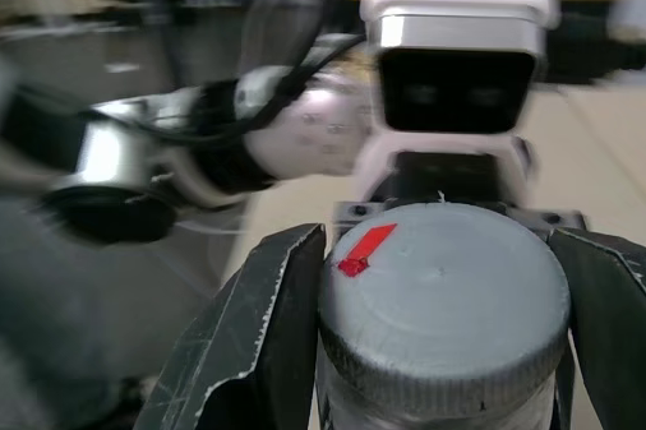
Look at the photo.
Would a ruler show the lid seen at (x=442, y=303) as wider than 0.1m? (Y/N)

N.

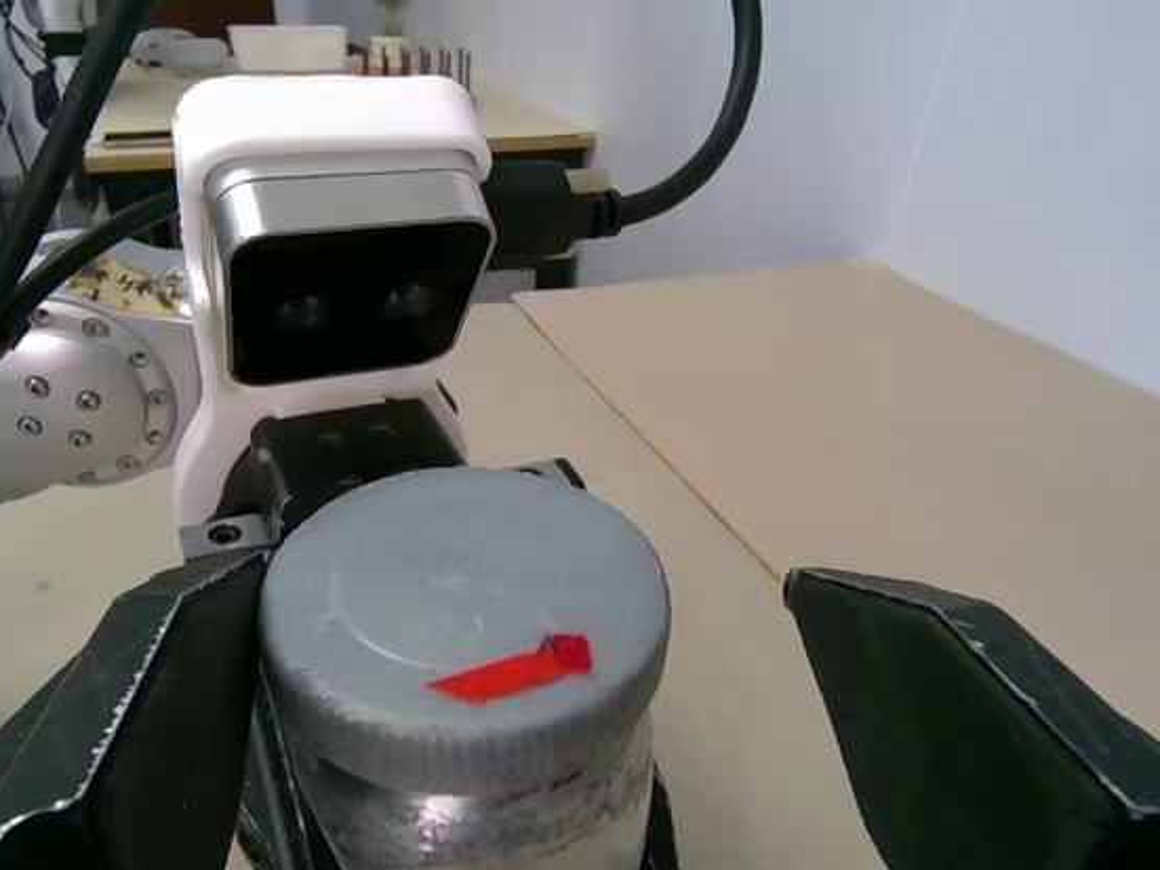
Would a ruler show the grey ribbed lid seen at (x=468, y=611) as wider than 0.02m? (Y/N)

Y.

